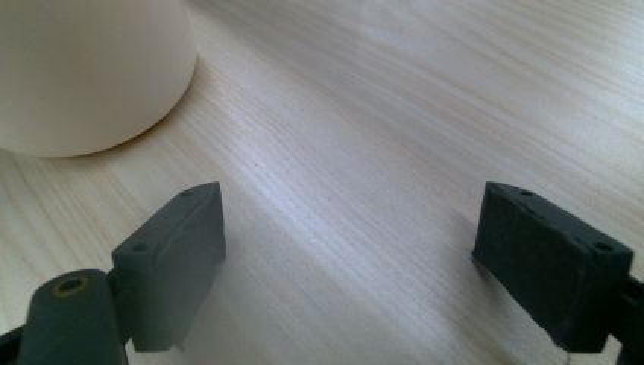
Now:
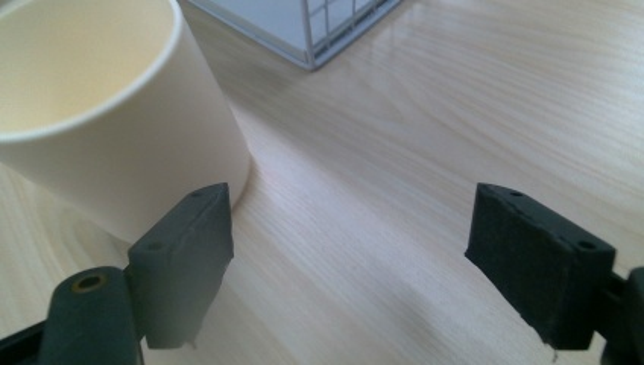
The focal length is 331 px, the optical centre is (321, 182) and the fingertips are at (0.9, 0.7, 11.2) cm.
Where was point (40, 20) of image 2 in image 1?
out of view
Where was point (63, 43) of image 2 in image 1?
out of view
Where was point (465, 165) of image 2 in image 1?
[480, 83]
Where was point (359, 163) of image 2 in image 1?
[343, 74]
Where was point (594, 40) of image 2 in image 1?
out of view
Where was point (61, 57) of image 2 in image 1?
out of view
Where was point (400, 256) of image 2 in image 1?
[389, 187]
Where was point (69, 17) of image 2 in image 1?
out of view
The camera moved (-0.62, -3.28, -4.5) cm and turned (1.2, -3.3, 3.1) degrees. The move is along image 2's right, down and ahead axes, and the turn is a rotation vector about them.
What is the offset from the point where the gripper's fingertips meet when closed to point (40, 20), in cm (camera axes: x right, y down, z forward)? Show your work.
Match in image 1: out of view, so can't triangulate
Depth ≈ 13.2 cm
Right of the camera = (x − centre x) × depth / focal length = (40 − 321) × 13.2 / 331 = -11.2 cm
Down from the camera = (y − centre y) × depth / focal length = (20 − 182) × 13.2 / 331 = -6.5 cm
Offset = (right, down, depth) − fingertips = (-11.2, -6.5, 13.2) − (0.9, 0.7, 11.2) = (-12.1, -7.2, 2.0) cm
Between the fingers? no
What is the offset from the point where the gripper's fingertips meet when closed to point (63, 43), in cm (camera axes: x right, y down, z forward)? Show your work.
Match in image 1: out of view, so can't triangulate
Depth ≈ 14.0 cm
Right of the camera = (x − centre x) × depth / focal length = (63 − 321) × 14.0 / 331 = -10.9 cm
Down from the camera = (y − centre y) × depth / focal length = (43 − 182) × 14.0 / 331 = -5.9 cm
Offset = (right, down, depth) − fingertips = (-10.9, -5.9, 14.0) − (0.9, 0.7, 11.2) = (-11.8, -6.6, 2.8) cm
Between the fingers? no
